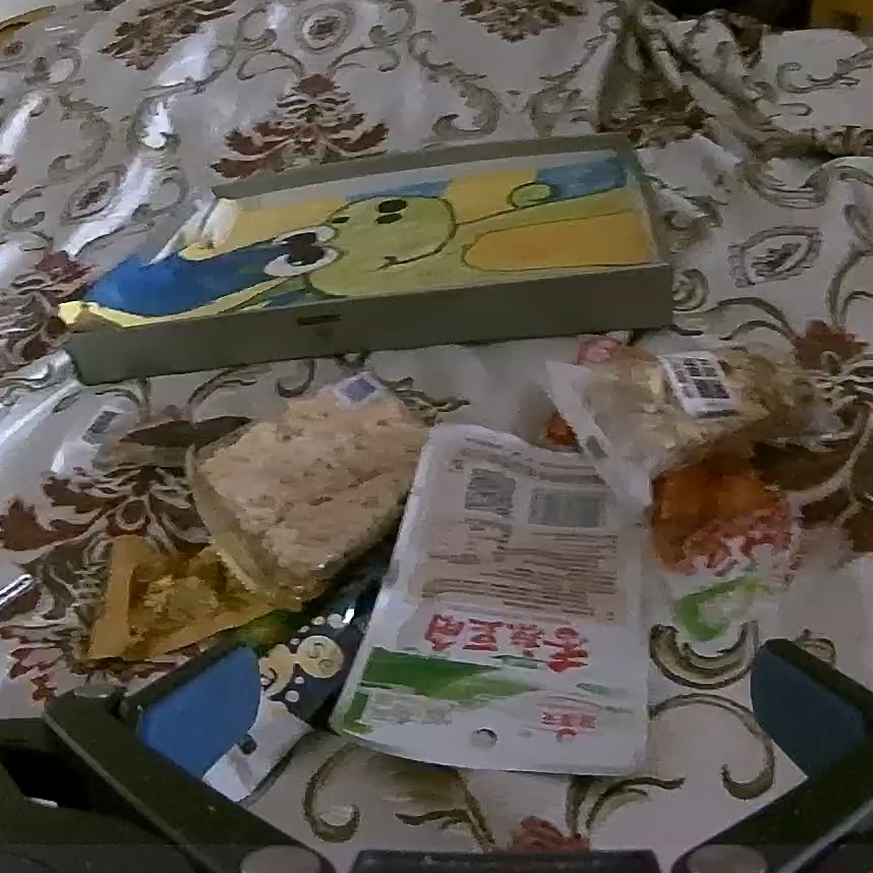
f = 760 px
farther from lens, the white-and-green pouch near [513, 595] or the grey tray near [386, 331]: The grey tray.
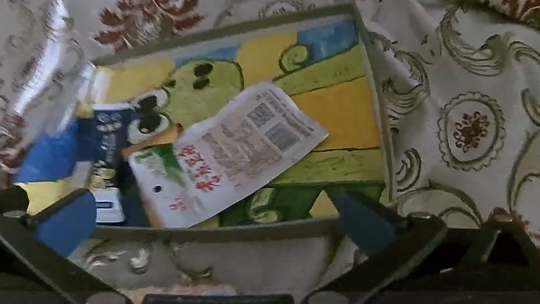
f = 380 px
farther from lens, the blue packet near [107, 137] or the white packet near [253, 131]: The blue packet.
